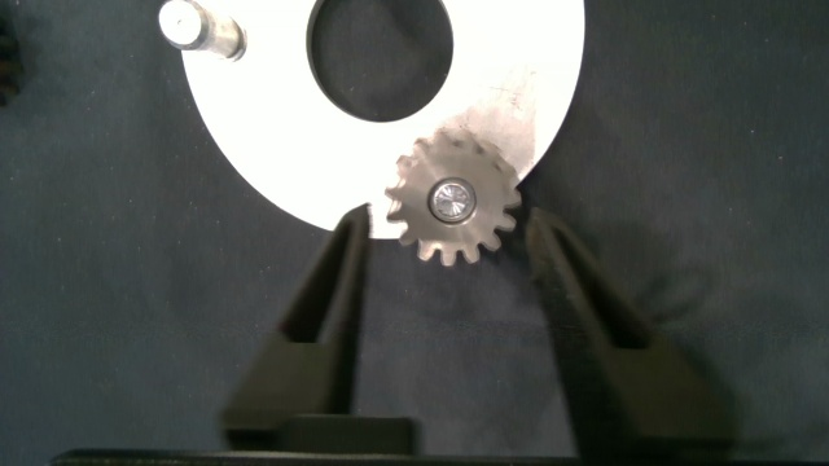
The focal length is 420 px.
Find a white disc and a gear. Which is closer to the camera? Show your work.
White disc: at (315, 155), depth ≈ 15.2 cm
Gear: at (454, 193), depth ≈ 11.9 cm
Depths: 11.9 < 15.2
Closer to the camera: gear
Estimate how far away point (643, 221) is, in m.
0.166
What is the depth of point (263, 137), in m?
0.150
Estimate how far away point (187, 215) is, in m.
0.167
